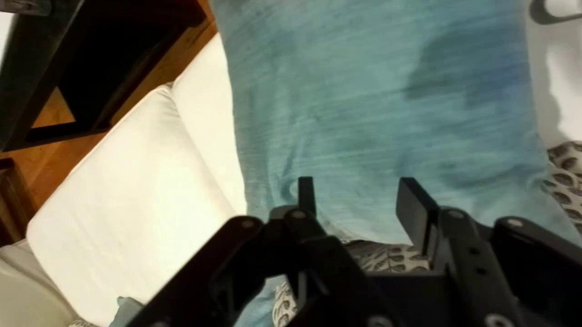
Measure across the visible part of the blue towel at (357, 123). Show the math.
Actual size ≈ 29.6 cm
Edge pixels: (234, 123), (536, 123)
Apparent size = 536 - 234 = 302 px
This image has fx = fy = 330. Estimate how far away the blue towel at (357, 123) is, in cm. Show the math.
Distance from the camera = focal length × actual size / apparent size = 330 × 29.6 / 302 = 32.3 cm
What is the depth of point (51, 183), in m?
1.851
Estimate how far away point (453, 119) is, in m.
0.280
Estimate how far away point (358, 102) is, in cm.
30.2
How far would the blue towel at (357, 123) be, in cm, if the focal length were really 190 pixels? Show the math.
Distance from the camera = focal length × actual size / apparent size = 190 × 29.6 / 302 = 18.6 cm
